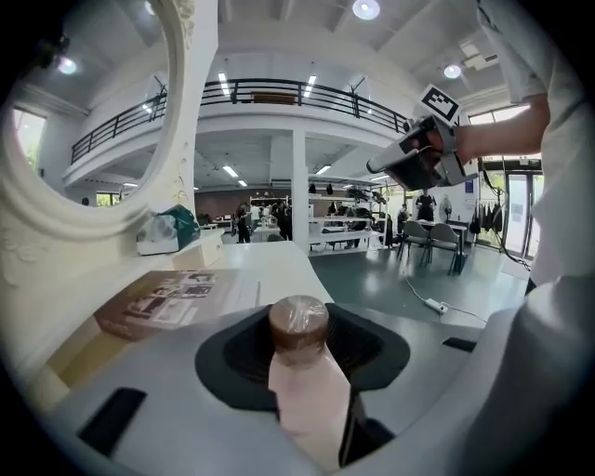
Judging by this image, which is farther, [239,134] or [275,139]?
[275,139]

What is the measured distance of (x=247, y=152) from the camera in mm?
3141

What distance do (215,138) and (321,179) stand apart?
2237 mm

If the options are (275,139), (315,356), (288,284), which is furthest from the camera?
(275,139)

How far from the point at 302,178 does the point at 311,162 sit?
2.240 metres

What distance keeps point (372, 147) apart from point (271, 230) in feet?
9.353

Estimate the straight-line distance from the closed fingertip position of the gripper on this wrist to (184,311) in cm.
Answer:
17.0

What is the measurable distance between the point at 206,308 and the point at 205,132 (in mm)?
2806

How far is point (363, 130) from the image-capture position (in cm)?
228.9

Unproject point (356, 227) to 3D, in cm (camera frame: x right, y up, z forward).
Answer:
(145.3, 24.5, 337.4)

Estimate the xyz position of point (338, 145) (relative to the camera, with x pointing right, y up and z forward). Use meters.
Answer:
(0.944, 2.154, 2.895)

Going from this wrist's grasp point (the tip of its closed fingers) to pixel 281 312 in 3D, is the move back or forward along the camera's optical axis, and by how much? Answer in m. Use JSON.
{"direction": "back", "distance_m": 0.020}

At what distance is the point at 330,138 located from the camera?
2.360 meters

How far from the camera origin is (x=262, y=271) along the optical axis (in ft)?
1.190

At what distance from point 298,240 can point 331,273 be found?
801 millimetres

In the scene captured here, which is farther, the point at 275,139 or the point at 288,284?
the point at 275,139

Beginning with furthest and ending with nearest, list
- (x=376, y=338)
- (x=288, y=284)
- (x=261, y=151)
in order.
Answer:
(x=261, y=151) → (x=288, y=284) → (x=376, y=338)

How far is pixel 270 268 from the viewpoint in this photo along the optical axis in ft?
1.246

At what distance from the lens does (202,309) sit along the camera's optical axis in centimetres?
15.5

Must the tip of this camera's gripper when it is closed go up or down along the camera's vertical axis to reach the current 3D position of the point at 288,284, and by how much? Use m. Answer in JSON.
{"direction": "down", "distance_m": 0.049}

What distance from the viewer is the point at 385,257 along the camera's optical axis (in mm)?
2623

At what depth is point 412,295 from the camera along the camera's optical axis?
1.335m

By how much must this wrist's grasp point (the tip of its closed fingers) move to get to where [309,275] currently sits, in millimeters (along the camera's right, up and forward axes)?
(18, -41, 224)

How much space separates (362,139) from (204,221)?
16.548ft

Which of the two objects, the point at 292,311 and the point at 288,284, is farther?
the point at 288,284

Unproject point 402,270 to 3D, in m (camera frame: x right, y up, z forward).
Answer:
(1.721, -0.552, 2.002)

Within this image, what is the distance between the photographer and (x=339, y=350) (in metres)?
0.081
